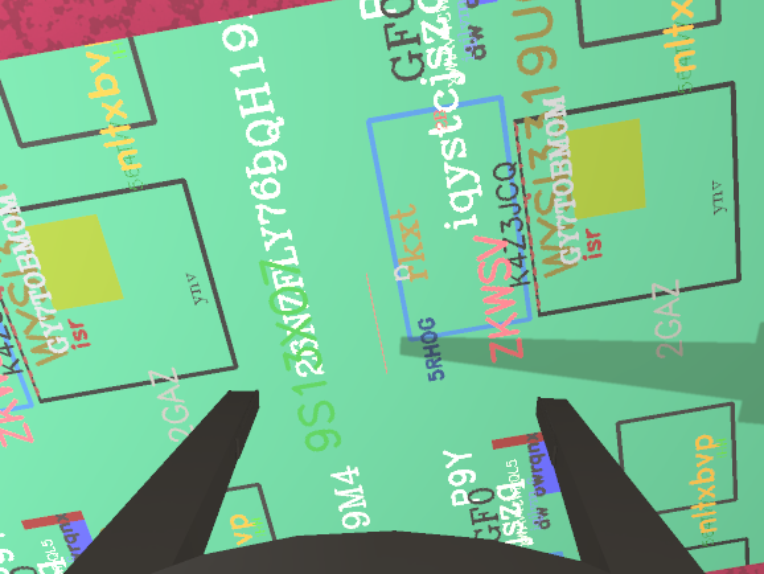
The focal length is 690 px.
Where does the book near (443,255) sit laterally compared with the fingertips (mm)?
Something like 10 mm to the right.
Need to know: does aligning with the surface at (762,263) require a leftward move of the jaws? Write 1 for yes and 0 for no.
0
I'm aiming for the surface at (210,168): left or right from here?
Going by the photo, left.
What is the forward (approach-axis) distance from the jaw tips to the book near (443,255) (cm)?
It's 3.0 cm.
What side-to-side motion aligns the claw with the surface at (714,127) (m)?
It comes to 0.071 m to the right.
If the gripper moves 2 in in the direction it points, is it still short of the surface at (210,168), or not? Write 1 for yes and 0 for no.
0
